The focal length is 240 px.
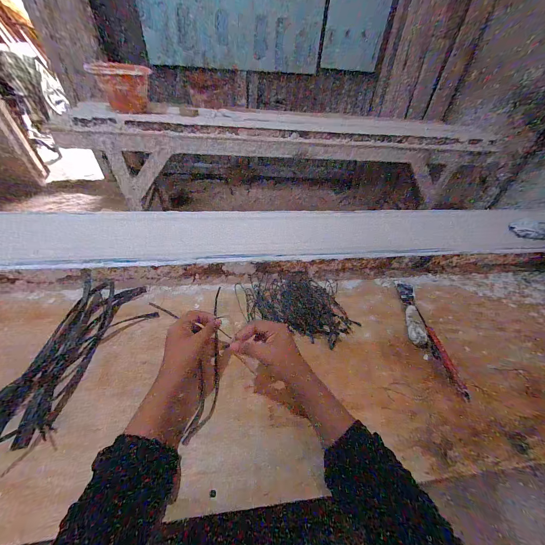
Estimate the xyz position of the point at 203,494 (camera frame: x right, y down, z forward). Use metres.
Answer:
(-0.090, 0.289, 0.318)

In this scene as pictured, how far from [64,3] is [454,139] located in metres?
2.392

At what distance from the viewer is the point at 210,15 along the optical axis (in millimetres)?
1635

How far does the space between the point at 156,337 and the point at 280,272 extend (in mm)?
291

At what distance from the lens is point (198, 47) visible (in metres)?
1.755

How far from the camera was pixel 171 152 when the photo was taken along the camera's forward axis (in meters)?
1.297

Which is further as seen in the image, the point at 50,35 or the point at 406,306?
the point at 50,35

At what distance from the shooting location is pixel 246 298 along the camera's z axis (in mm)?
536

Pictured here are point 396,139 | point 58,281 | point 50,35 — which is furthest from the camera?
point 50,35

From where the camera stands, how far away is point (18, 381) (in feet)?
1.231

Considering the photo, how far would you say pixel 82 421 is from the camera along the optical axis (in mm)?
360

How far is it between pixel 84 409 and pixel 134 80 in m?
1.343

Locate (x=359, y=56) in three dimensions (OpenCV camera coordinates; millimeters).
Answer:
(643, -1596, 1811)

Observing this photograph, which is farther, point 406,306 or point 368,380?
point 406,306

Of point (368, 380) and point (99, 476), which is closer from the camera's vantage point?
point (99, 476)

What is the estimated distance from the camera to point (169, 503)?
303 millimetres

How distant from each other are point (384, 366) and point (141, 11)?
2.399 meters

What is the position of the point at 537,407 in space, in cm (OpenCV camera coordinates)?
(45.5, 23.1, 42.0)

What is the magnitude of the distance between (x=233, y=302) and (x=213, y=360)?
136 millimetres

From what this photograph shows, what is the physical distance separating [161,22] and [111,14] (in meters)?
0.293

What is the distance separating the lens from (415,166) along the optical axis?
142.2cm

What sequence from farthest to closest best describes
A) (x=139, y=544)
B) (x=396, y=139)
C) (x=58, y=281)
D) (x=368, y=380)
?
(x=396, y=139) → (x=58, y=281) → (x=368, y=380) → (x=139, y=544)

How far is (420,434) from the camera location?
384mm
